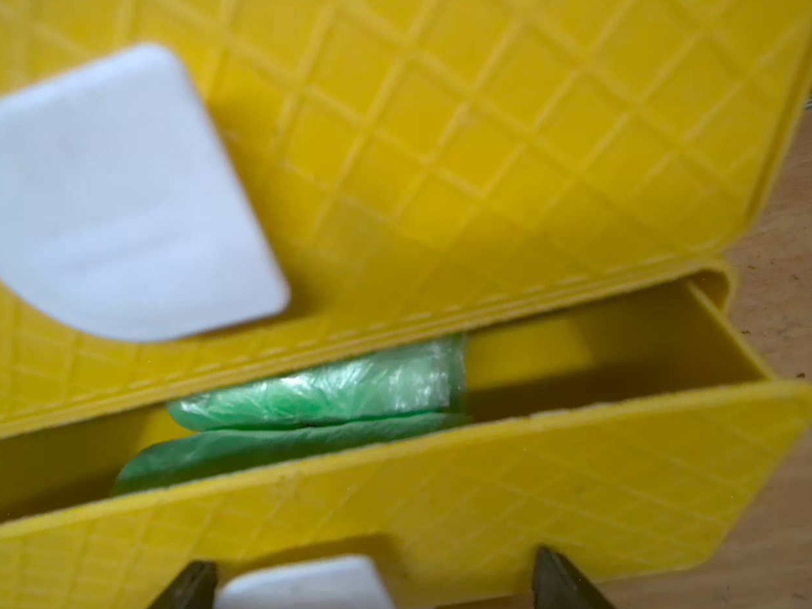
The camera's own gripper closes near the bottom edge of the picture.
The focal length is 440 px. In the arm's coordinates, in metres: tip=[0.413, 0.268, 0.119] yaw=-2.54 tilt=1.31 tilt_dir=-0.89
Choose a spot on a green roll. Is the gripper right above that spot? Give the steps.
Green roll: at (306, 405)
Spot straight below the gripper: (367, 582)
Offset right in the picture ≈ -0.008 m
Offset up in the picture ≈ 0.030 m
Picture right, in the arm's axes = (cos(yaw), sin(yaw)) = (cos(-2.54), sin(-2.54)) = (-0.824, -0.566)
Picture up, in the arm's axes = (-sin(yaw), cos(yaw)) = (0.566, -0.824)
Move = offset right × picture right + offset up × picture up = -0.008 × (-0.824, -0.566) + 0.030 × (0.566, -0.824) = (0.024, -0.020) m
New position = tip + move = (0.413, 0.268) + (0.024, -0.020) = (0.437, 0.248) m
Length of the move = √(0.024² + (-0.020)²) = 0.031 m
Lined up (within 0.02 m)? 0.031 ≥ 0.02, so no
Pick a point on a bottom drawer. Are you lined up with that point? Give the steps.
Bottom drawer: at (77, 554)
Spot straight below the gripper: (367, 582)
Offset right in the picture ≈ -0.055 m
Offset up in the picture ≈ 0.001 m
Picture right, in the arm's axes = (cos(yaw), sin(yaw)) = (cos(-2.54), sin(-2.54)) = (-0.824, -0.566)
Picture up, in the arm's axes = (-sin(yaw), cos(yaw)) = (0.566, -0.824)
Move = offset right × picture right + offset up × picture up = -0.055 × (-0.824, -0.566) + 0.001 × (0.566, -0.824) = (0.046, 0.030) m
New position = tip + move = (0.413, 0.268) + (0.046, 0.030) = (0.459, 0.298) m
Length of the move = √(0.046² + 0.030²) = 0.055 m
Lined up (within 0.02 m)? 0.055 ≥ 0.02, so no
